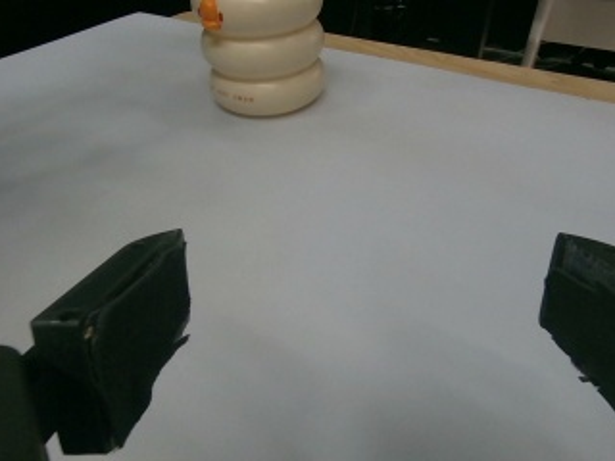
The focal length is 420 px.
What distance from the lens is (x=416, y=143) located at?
0.31 metres

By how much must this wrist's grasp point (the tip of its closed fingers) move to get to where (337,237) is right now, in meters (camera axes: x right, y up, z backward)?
(0.004, 0.003, -0.129)

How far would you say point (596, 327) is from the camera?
72 millimetres

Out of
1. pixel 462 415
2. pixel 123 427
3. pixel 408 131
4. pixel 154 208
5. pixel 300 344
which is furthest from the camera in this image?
pixel 408 131

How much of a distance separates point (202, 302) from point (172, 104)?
23.7cm

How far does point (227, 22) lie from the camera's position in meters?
0.29

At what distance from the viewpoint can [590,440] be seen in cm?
15.2

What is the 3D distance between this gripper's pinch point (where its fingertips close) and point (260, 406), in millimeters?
94

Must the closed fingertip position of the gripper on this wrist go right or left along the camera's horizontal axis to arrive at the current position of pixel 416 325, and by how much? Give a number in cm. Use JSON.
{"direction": "right", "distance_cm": 3.8}

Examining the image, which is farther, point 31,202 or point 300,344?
point 31,202

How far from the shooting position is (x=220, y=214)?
26.2 centimetres

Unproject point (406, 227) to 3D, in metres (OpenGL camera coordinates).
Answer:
(0.058, 0.002, -0.243)

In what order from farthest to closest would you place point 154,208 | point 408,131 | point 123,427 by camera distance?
point 408,131
point 154,208
point 123,427

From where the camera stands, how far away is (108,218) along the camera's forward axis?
0.27 meters

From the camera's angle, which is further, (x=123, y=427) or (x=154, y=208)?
(x=154, y=208)

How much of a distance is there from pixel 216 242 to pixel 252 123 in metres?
0.14

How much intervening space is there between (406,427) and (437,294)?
69 millimetres

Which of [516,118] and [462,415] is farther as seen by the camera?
[516,118]

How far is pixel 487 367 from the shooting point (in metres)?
0.18

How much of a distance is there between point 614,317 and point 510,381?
0.12 metres

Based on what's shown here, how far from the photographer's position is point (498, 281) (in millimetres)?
209

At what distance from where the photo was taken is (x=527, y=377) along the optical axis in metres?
0.17

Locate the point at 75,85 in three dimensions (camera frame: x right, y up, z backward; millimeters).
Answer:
(-233, 146, -427)

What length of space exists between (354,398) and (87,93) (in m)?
0.39

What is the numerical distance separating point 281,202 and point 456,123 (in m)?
0.16

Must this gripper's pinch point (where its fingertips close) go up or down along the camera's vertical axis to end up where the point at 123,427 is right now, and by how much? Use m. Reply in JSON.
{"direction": "down", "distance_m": 0.025}

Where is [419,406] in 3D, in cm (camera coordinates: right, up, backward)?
(4.5, -7.1, -16.6)
